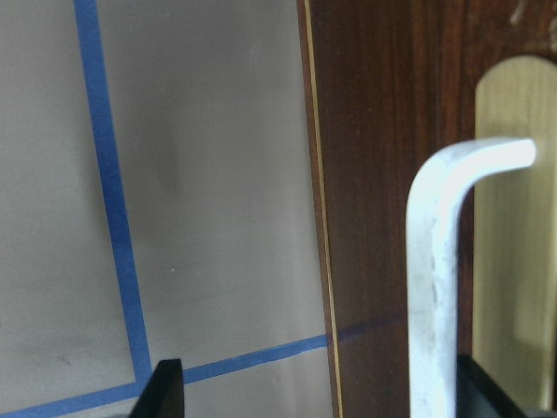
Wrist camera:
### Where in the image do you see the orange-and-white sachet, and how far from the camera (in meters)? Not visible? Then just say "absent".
absent

